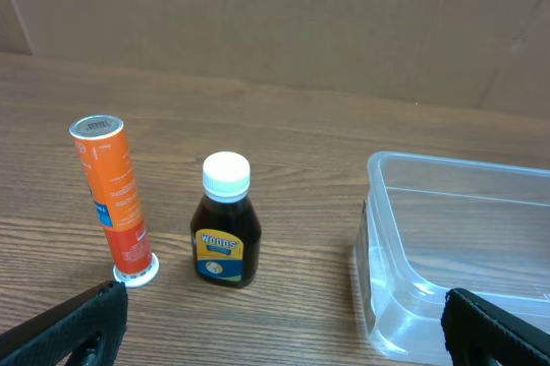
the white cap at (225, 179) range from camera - 20.1cm
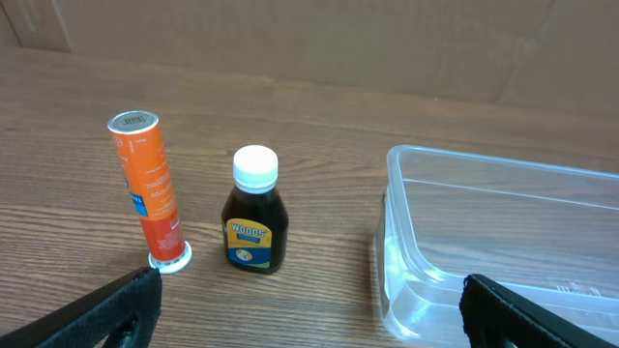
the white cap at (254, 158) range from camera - 20.8cm
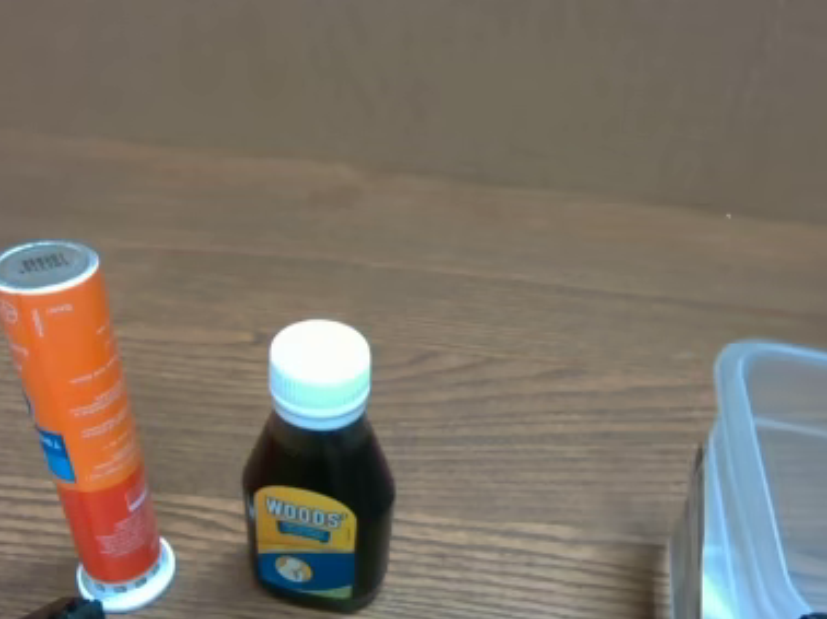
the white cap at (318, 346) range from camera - 20.8cm
